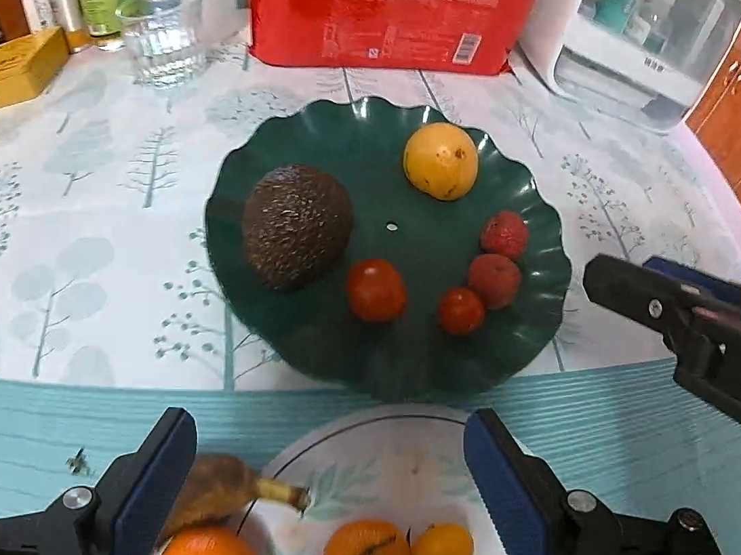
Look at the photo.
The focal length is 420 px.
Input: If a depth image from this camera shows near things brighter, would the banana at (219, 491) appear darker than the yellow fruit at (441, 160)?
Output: no
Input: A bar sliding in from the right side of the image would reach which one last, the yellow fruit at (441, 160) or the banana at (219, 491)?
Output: the banana
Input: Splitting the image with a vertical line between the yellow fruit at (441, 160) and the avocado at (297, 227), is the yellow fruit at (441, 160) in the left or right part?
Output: right
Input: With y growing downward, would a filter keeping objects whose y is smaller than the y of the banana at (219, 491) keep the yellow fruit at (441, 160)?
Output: yes
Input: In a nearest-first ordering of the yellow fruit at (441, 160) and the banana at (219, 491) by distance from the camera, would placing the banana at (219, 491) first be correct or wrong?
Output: correct
